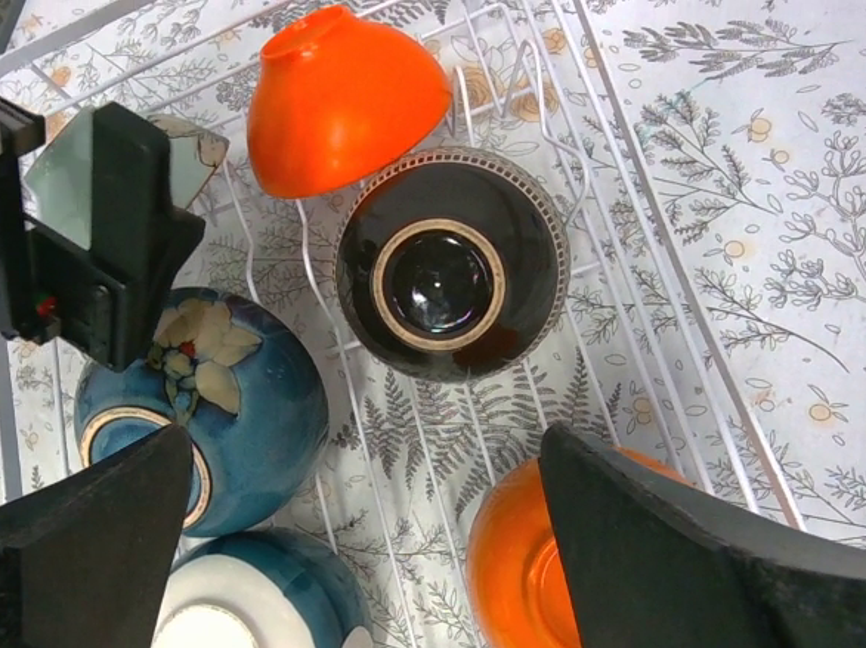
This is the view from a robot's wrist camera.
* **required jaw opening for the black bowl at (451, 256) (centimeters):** 9.8
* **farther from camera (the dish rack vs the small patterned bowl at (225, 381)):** dish rack
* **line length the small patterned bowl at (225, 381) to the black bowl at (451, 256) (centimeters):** 10.5
